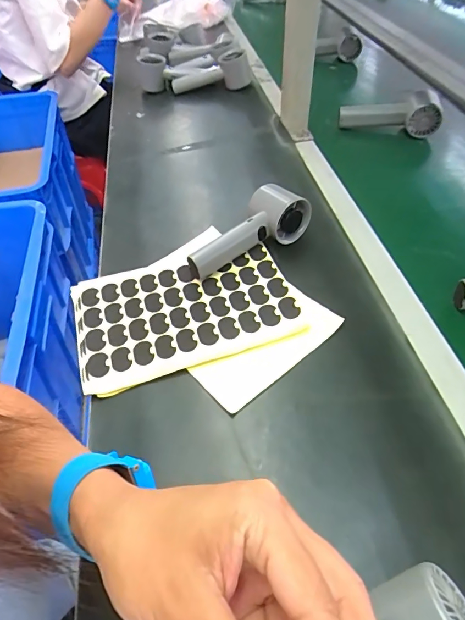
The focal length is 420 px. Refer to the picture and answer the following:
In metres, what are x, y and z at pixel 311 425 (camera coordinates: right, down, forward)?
(0.068, 0.100, 0.360)

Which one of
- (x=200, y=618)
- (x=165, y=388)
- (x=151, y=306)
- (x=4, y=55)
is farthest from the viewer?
(x=4, y=55)

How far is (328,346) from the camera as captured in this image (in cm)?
40.7

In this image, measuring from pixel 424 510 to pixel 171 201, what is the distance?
1.601 feet

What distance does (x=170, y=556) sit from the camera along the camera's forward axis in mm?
158

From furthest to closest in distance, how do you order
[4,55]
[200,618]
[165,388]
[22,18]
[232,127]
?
[4,55]
[22,18]
[232,127]
[165,388]
[200,618]

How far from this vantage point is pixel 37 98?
3.481 ft

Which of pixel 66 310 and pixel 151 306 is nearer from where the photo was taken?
pixel 151 306

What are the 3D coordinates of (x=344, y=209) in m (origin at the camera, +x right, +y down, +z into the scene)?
(0.153, -0.137, 0.569)

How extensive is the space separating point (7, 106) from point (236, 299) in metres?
1.011

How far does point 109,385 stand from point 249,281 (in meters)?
0.185

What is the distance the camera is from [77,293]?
47.5 centimetres

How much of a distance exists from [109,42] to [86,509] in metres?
1.427

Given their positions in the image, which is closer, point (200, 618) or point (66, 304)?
point (200, 618)

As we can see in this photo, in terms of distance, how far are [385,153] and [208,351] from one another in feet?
1.815

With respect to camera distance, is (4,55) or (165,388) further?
(4,55)

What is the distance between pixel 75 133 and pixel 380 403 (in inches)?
47.27

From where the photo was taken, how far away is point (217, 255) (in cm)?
47.3

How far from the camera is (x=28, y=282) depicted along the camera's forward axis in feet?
1.893

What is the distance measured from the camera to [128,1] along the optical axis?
3.826 ft

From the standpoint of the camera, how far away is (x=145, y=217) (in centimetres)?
58.4

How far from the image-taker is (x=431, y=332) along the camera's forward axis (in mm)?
404

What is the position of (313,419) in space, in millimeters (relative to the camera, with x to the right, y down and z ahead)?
(70, 95, 363)
